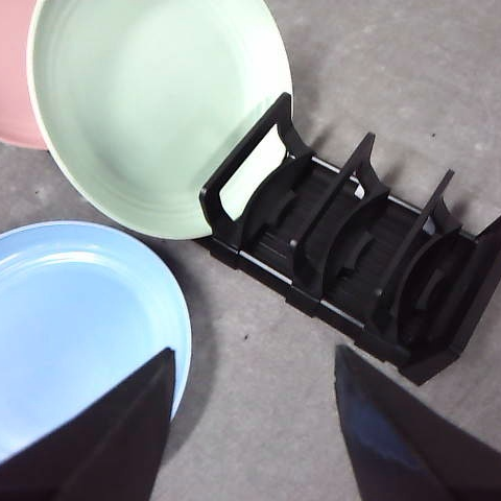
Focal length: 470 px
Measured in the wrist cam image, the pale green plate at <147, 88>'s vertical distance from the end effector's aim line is 0.058 m up.
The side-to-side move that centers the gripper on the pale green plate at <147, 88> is 0.073 m left.
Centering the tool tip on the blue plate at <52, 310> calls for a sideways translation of 0.146 m left.
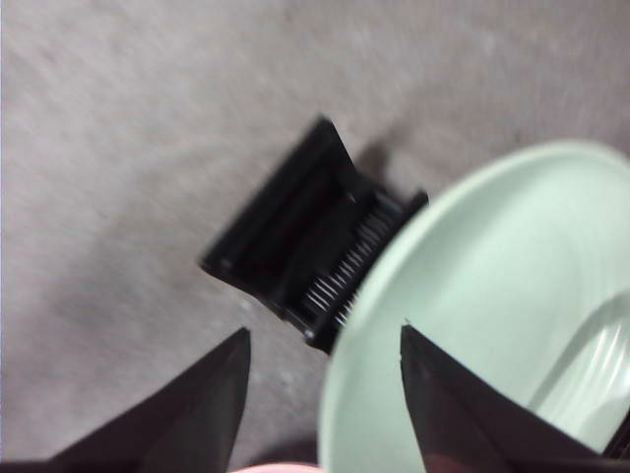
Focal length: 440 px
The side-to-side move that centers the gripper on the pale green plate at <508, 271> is 0.083 m right.
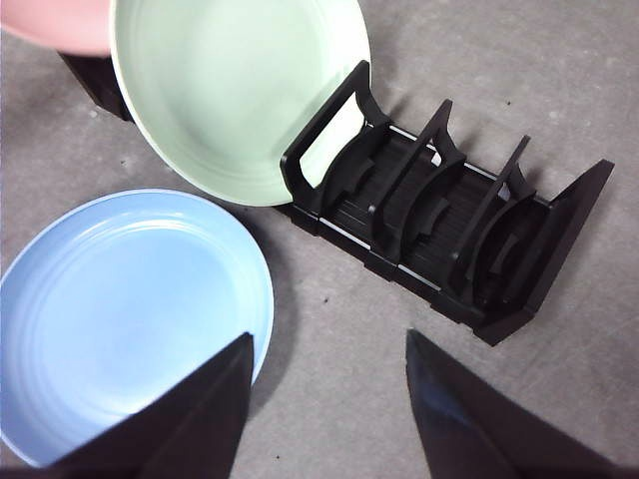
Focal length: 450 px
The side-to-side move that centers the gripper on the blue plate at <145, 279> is 0.138 m left.
